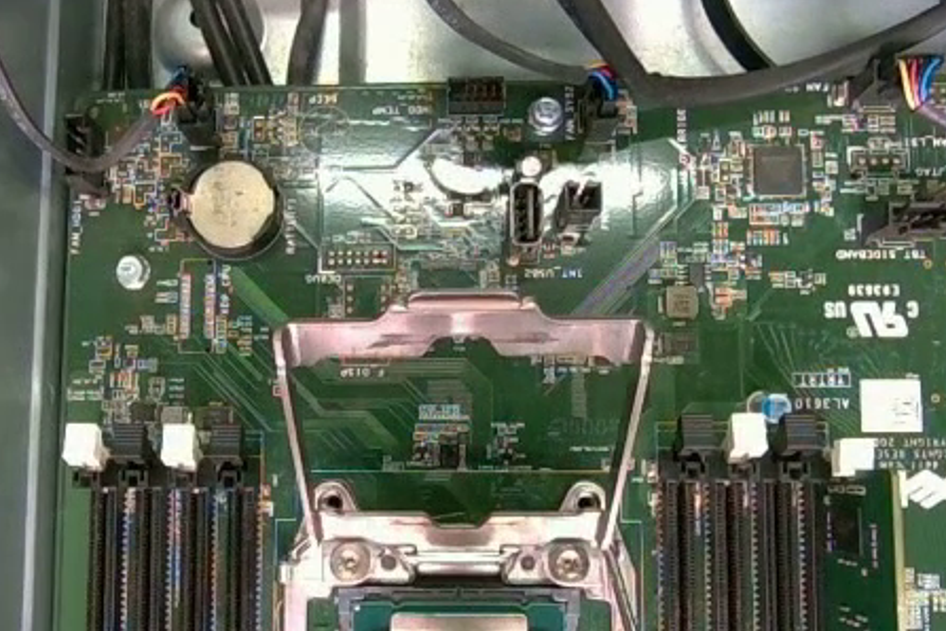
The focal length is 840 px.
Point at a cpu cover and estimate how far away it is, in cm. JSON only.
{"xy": [460, 318], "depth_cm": 17.8}
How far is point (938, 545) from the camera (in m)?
0.178
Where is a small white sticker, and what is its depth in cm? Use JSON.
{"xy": [889, 405], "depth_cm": 18.1}
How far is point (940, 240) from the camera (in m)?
0.184
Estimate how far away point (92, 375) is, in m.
0.191
